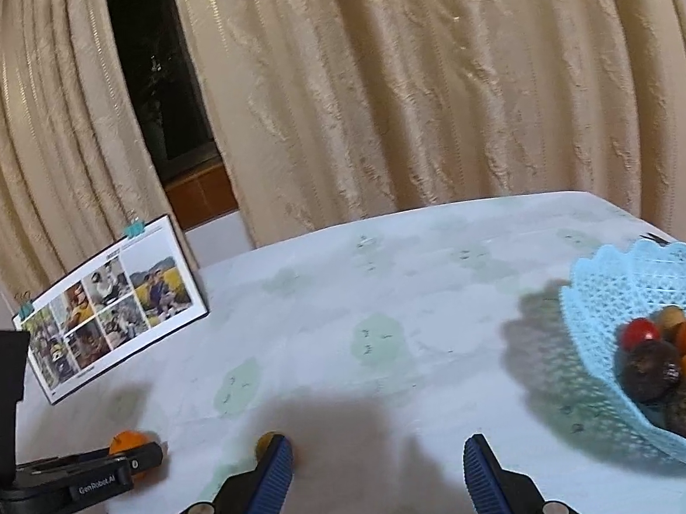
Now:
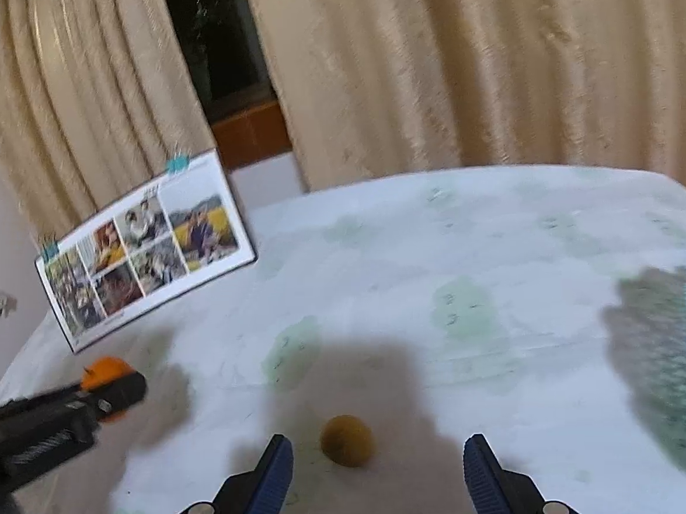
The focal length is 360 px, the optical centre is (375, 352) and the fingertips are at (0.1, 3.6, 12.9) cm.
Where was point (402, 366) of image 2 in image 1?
[324, 391]
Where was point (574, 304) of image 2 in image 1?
[476, 323]
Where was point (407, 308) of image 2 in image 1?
[331, 343]
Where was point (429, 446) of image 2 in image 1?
[345, 453]
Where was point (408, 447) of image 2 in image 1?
[329, 456]
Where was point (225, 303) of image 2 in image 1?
[181, 352]
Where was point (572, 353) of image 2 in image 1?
[470, 365]
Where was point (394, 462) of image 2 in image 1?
[317, 469]
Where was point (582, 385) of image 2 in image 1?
[478, 391]
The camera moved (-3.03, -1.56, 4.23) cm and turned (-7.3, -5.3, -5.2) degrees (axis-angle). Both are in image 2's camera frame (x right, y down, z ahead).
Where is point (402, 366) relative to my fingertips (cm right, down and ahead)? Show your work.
In image 1: (324, 391)
Lens distortion: small
Without the rotation = (324, 391) rotated by (7.3, 5.3, 5.2) degrees = (357, 342)
Disparity in x = 357 - 402 = -45 px
Pixels from centre = 357 - 375 = -18 px
Depth = (focal length × move right - pixels from centre × move ahead) / disparity = (360 × (-3.03) - (-18) × 4.23) / (-45) = (-1090.8 - (-76.14)) / (-45) = -1014.66 / (-45) = 22.5 cm
Right of the camera = (x - centre x) × depth / focal length = (402 - 375) × 22.5 / 360 = 1.7 cm
Down from the camera = (y - centre y) × depth / focal length = (366 - 352) × 22.5 / 360 = 0.9 cm
From the fingertips = (right, down, depth) - fingertips = (1.7, 0.9, 22.5) - (0.1, 3.6, 12.9) = (1.6, -2.7, 9.6) cm
Between the fingers? no
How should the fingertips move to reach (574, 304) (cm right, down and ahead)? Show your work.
In image 1: (476, 323)
Lens distortion: too large to triangulate
Depth ≈ 22.2 cm
Right of the camera ≈ 14.0 cm
Down from the camera ≈ -3.3 cm
From the fingertips = (right, down, depth) - fingertips = (14.0, -3.3, 22.2) - (0.1, 3.6, 12.9) = (13.9, -6.9, 9.3) cm
Between the fingers? no
